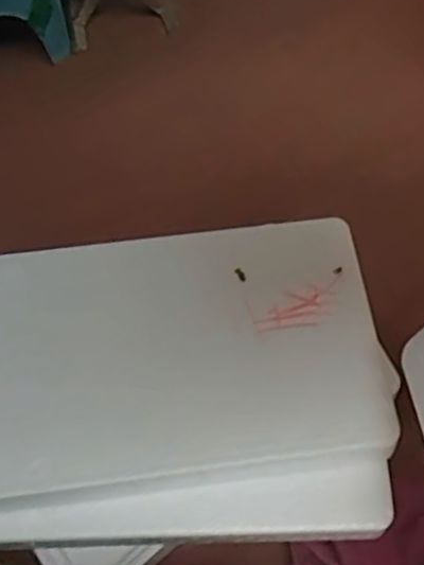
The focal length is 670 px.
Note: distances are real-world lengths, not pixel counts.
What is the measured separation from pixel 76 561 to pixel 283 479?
27.9cm

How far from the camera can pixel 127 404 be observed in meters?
0.751

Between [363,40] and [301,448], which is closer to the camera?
[301,448]

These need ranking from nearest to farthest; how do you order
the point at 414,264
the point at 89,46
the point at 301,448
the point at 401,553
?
the point at 301,448 → the point at 401,553 → the point at 414,264 → the point at 89,46

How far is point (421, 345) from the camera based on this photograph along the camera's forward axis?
0.593 meters

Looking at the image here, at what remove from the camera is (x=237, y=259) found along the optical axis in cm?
81.4

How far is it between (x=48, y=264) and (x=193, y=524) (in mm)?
343

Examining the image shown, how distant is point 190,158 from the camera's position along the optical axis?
5.492ft

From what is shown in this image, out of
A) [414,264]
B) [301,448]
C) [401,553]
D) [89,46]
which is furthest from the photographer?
[89,46]

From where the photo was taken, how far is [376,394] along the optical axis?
0.711 meters

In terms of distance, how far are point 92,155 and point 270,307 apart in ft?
3.202

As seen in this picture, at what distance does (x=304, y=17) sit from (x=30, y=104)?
0.655 metres

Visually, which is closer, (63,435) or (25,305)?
(63,435)

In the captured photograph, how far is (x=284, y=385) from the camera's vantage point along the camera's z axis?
2.416 feet

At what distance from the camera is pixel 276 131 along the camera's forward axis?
1.647 metres

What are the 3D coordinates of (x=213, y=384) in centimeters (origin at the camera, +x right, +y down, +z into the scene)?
(0.3, 10.9, 74.7)

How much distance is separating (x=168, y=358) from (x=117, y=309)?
88mm

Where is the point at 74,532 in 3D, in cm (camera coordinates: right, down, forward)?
(-13.9, 25.5, 73.3)

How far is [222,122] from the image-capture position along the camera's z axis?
5.312 feet

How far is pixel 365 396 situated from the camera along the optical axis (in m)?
0.714

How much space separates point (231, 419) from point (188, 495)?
0.304 feet

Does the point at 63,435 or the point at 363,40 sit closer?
the point at 63,435

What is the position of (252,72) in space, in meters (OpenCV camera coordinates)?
(0.097, -0.501, 1.556)
